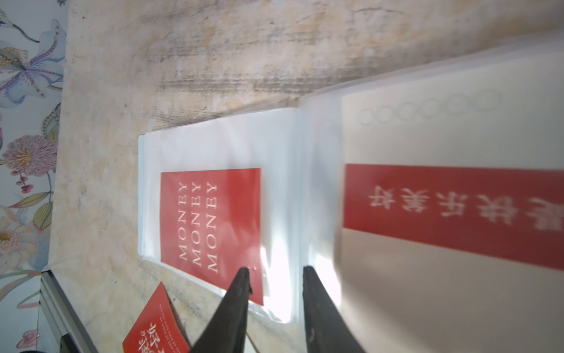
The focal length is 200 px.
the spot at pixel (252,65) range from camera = 16.9 centimeters
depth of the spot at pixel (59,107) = 47.9 centimeters
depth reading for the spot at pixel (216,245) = 16.2 centimeters
